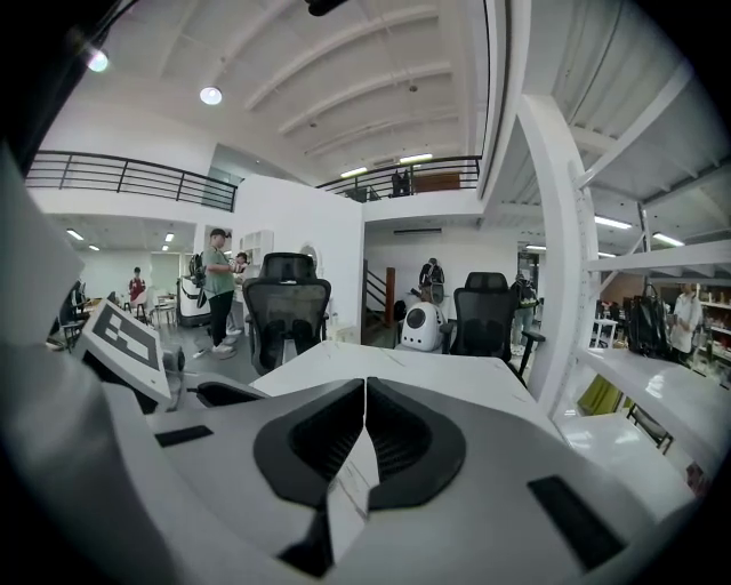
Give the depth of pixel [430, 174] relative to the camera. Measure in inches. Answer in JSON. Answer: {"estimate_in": 128.0}
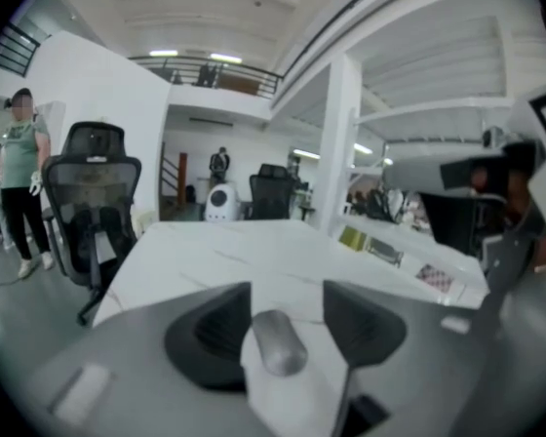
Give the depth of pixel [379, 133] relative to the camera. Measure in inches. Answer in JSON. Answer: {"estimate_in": 40.1}
